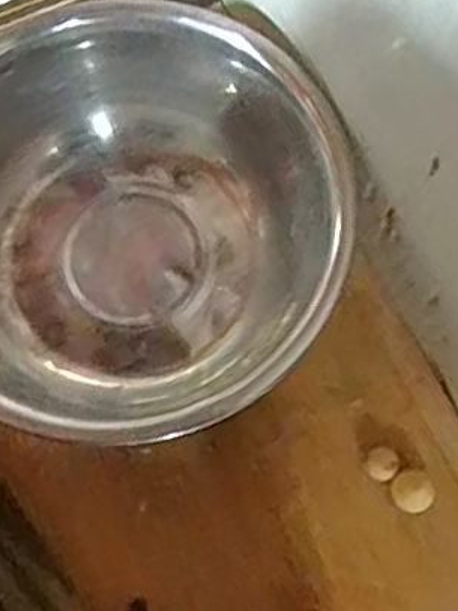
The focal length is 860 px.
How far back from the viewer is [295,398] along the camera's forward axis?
0.490 m

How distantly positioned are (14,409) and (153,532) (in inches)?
4.44

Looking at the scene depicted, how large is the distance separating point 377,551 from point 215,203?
21.3 cm

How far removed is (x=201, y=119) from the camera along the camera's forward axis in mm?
500

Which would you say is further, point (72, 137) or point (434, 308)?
point (72, 137)

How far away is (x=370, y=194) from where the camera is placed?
449 millimetres

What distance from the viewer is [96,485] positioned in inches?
18.50

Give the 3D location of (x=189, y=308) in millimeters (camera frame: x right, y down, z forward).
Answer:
(-23, 1, 500)

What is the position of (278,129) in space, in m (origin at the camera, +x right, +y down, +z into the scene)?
(0.028, -0.100, 0.480)

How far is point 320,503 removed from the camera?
1.542 feet

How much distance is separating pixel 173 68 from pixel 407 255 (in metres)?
0.170

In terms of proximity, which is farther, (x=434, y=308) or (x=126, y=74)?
(x=126, y=74)

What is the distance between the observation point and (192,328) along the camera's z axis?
1.629 ft

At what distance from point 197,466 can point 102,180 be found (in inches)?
6.99

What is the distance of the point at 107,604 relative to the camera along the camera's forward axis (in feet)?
1.478

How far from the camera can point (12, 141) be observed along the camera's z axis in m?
0.491

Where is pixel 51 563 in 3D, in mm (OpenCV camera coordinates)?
(-91, 131, 455)

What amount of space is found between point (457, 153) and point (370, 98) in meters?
0.081

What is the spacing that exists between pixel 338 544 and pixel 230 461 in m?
0.069

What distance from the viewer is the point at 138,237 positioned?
0.514 metres
